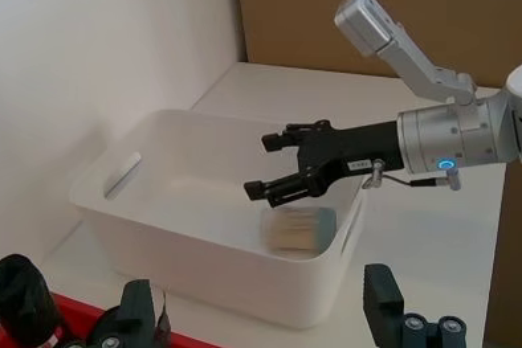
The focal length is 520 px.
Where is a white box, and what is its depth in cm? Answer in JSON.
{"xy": [171, 215], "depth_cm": 68.3}
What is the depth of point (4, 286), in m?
0.409
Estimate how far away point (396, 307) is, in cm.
16.6
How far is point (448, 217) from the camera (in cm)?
61.5
